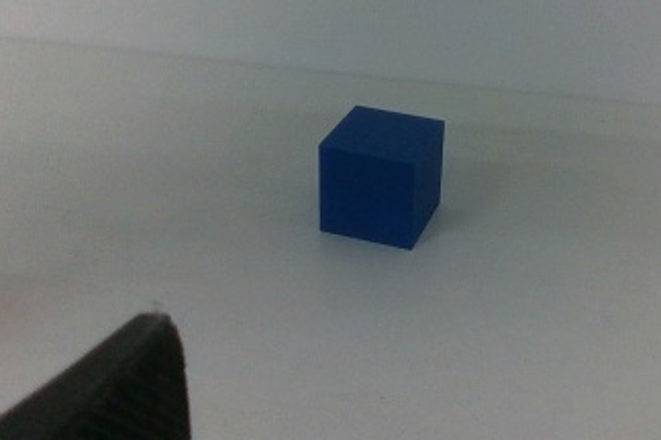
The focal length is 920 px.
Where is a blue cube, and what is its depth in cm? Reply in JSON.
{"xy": [378, 176], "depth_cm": 44.7}
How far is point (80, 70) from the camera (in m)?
0.647
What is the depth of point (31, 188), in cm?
50.2
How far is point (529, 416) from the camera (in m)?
0.360
